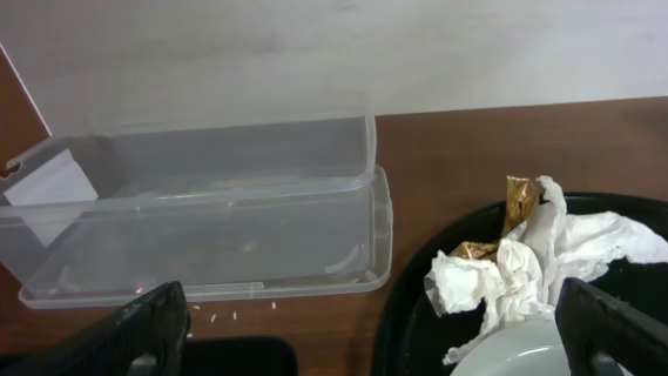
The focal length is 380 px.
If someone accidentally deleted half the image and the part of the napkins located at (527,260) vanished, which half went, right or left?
right

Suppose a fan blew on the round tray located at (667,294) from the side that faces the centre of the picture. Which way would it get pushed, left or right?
right

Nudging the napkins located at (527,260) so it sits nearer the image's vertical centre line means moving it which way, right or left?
left

